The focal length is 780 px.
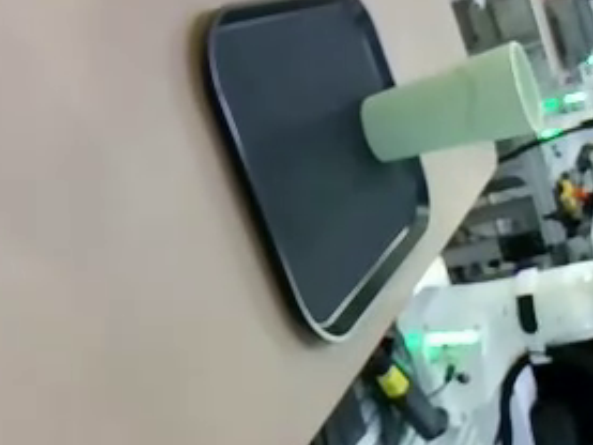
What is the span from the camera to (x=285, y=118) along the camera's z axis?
61.2 cm

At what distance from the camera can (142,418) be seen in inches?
15.83

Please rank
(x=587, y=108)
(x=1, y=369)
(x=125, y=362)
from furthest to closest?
(x=587, y=108), (x=125, y=362), (x=1, y=369)

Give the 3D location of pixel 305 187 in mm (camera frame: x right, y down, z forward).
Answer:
(6, -28, 615)

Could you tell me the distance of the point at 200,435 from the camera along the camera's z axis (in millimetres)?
439

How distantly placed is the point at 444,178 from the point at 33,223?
0.633 m

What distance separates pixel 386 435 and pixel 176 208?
0.586 meters

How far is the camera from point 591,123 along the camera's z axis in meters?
2.422

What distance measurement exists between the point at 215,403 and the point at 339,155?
29.5 cm

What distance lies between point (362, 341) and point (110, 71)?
319mm

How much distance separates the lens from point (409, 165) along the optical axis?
826 millimetres

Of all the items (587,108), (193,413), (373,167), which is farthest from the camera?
(587,108)

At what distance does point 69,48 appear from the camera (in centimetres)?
41.8

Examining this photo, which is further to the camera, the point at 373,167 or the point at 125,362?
the point at 373,167

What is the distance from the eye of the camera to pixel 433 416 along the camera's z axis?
99.0cm

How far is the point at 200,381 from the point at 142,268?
0.076 meters

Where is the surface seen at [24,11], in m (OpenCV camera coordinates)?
(-0.146, -0.113, 0.392)

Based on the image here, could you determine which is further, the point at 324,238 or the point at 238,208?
the point at 324,238

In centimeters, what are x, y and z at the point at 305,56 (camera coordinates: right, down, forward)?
(0.6, -14.4, 66.8)

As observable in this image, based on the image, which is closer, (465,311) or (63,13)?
(63,13)

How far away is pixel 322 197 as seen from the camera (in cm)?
63.5

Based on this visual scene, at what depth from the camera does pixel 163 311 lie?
0.439m

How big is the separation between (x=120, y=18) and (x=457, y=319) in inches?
30.19
